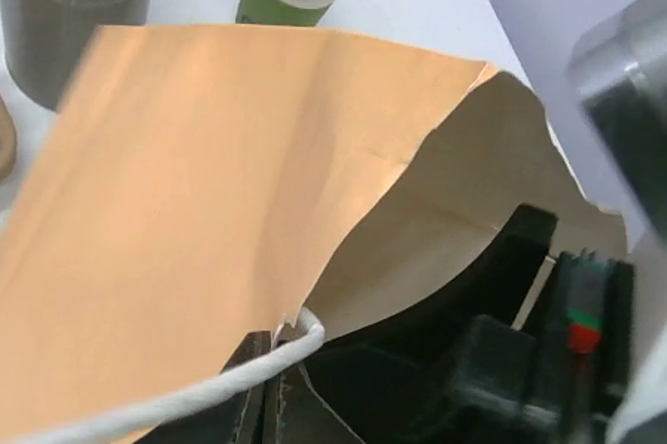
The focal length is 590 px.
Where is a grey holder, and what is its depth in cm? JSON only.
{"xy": [51, 12], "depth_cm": 36.9}
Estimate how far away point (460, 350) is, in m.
0.11
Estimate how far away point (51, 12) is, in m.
0.37
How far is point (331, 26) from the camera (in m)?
0.61
